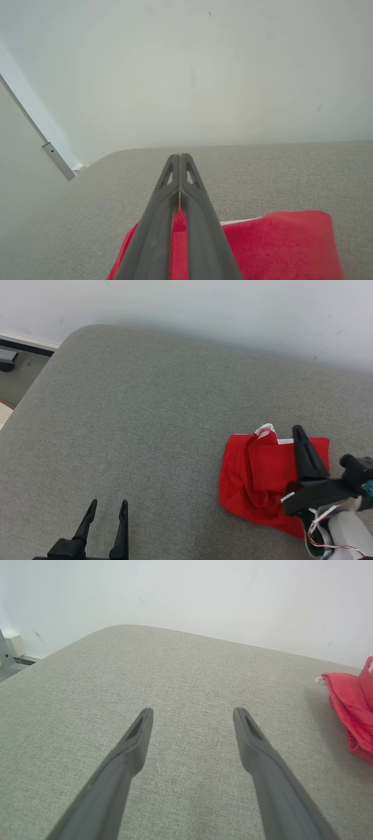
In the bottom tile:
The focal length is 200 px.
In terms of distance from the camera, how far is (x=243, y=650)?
0.403 meters

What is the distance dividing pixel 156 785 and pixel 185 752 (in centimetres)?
4.2

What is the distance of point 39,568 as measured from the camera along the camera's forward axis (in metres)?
0.637

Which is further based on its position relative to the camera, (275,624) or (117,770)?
(275,624)

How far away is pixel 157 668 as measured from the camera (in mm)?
309

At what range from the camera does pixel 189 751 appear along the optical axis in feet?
0.649

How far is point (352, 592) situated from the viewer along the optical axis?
49.1 cm

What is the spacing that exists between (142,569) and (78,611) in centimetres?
27.8

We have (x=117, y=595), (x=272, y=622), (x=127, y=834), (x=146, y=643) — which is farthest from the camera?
(x=117, y=595)

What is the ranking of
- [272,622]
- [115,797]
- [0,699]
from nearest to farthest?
[115,797] → [0,699] → [272,622]

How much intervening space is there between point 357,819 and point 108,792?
0.702ft

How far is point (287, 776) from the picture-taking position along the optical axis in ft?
0.216

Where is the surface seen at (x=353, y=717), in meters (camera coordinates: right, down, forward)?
(0.179, 0.018, 0.199)

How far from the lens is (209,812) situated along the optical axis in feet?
0.525

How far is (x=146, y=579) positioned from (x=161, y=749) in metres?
0.569

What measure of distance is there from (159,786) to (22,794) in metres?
0.118

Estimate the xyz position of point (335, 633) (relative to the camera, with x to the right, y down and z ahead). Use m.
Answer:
(0.431, -0.192, 0.551)

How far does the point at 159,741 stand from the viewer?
0.674ft

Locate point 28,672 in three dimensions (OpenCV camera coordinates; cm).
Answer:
(-24.6, -4.3, 30.6)

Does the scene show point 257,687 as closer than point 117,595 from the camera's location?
Yes

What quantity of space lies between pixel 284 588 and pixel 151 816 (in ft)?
2.016

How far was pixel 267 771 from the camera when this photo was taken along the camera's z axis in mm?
71

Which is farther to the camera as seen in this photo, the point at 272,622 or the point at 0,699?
the point at 272,622
